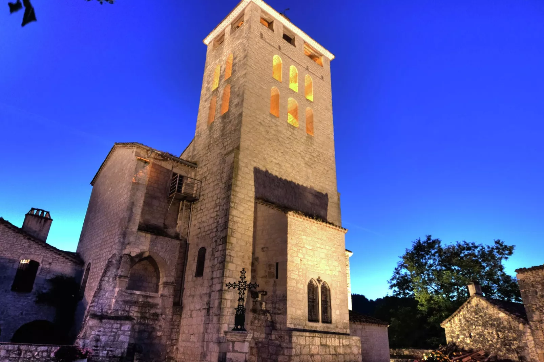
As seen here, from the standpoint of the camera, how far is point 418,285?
24.8 metres

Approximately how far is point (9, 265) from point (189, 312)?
8.67 meters

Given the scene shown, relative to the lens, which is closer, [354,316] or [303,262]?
[303,262]

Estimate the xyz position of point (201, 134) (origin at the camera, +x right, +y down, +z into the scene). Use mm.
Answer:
(-3892, -2536, 18797)

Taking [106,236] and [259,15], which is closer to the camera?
[106,236]

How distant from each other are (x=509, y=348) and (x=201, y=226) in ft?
50.6

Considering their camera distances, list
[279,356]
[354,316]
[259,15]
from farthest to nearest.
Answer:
[259,15] > [354,316] > [279,356]

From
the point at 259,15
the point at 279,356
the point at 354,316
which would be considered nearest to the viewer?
the point at 279,356

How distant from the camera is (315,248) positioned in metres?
13.9

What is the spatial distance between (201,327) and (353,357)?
18.8 feet

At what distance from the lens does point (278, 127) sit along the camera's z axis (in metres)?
17.8

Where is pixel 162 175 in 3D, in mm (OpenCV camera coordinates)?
(-5180, -281, 16250)

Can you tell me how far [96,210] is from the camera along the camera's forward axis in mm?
18391

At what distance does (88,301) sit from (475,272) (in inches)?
932

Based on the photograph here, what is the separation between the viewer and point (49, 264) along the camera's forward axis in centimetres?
1628

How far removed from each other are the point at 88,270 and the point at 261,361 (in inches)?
377

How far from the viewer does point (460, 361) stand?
16.8 metres

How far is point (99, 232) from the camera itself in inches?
651

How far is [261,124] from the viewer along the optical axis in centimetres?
1692

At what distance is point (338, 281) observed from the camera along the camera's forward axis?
14227 millimetres

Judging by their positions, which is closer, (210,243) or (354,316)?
(210,243)

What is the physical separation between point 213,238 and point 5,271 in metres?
9.56

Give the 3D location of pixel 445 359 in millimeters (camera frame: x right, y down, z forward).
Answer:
(8849, 9091, 17469)
